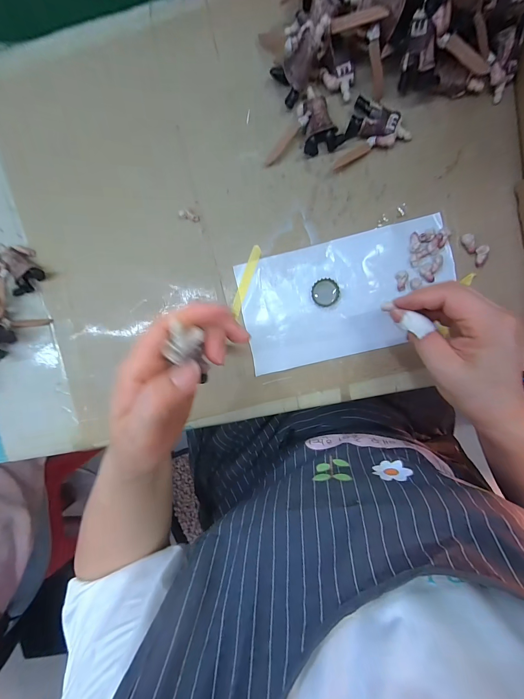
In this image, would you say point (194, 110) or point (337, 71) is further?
point (194, 110)

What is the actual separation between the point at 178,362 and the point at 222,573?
0.574ft

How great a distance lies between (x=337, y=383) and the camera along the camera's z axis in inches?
12.35

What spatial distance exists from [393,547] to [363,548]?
0.020m

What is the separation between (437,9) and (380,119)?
2.79 inches

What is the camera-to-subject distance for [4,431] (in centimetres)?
34.5

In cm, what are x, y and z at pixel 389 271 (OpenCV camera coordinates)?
(13.1, -8.0, 29.3)

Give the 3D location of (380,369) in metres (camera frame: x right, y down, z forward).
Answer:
(0.128, 0.022, 0.308)

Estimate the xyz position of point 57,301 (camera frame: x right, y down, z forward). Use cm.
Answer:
(-22.8, -5.3, 31.9)

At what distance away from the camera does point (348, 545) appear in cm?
19.9

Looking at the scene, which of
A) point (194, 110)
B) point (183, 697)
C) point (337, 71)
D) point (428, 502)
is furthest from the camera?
point (194, 110)

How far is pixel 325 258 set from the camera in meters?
0.295

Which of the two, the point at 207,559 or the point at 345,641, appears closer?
the point at 345,641

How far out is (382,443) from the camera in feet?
1.057

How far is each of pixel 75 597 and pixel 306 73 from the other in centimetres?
53.2

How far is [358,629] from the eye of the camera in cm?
17.3

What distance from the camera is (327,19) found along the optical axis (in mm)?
233

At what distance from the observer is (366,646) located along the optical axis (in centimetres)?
16.5

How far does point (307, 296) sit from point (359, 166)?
13.8 cm

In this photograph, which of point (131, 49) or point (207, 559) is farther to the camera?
point (131, 49)

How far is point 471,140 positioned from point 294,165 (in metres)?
0.174

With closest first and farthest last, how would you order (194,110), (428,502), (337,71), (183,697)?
(183,697) < (428,502) < (337,71) < (194,110)

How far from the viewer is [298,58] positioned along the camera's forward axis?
253 millimetres
